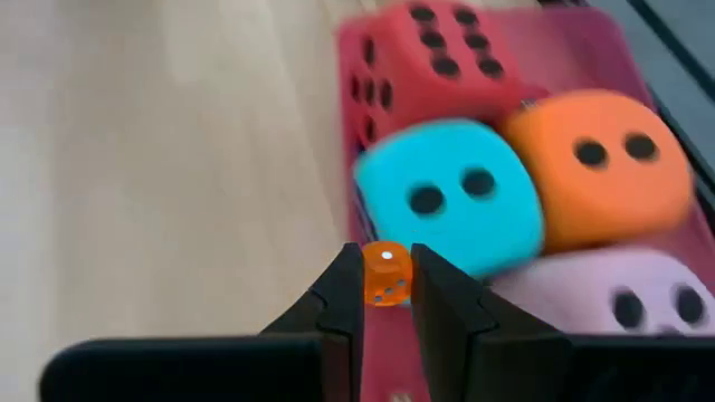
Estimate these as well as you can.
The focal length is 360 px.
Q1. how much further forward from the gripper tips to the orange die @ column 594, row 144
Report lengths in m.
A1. 0.087

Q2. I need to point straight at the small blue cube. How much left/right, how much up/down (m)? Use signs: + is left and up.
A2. (-0.031, 0.002)

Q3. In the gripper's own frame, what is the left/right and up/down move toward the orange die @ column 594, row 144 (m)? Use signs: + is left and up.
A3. (-0.111, 0.017)

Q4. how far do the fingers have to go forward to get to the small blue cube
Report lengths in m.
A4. 0.072

